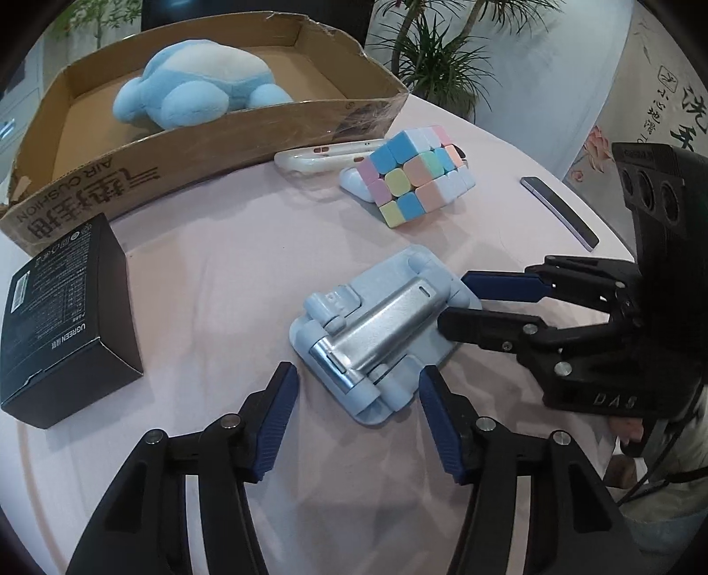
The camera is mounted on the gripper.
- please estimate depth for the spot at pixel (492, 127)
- The spot at pixel (492, 127) lies at roughly 134 centimetres from the camera.
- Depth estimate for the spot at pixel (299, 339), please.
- From where the picture was taken, the spot at pixel (299, 339) is about 12 centimetres away.
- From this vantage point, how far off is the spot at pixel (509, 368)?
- The spot at pixel (509, 368) has a depth from the camera of 15 centimetres.
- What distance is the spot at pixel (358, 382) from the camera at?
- From the look of it, the spot at pixel (358, 382) is 11 centimetres from the camera.
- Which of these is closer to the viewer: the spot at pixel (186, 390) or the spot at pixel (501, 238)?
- Looking at the spot at pixel (186, 390) and the spot at pixel (501, 238), what sits nearer the lens is the spot at pixel (186, 390).
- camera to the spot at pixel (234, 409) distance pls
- The spot at pixel (234, 409) lies at roughly 11 centimetres from the camera.
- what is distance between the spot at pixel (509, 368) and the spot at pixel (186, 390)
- The Euclidean distance from the spot at pixel (509, 368) to the spot at pixel (186, 390) measures 18 centimetres.
